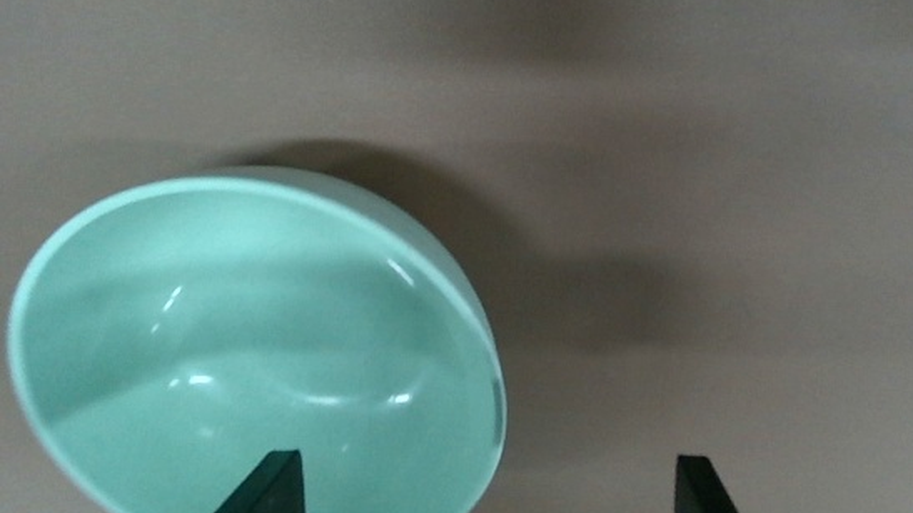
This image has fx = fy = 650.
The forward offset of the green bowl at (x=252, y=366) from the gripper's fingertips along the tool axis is 60 millimeters.
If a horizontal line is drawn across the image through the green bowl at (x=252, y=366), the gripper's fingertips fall below it.
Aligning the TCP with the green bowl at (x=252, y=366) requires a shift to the left.
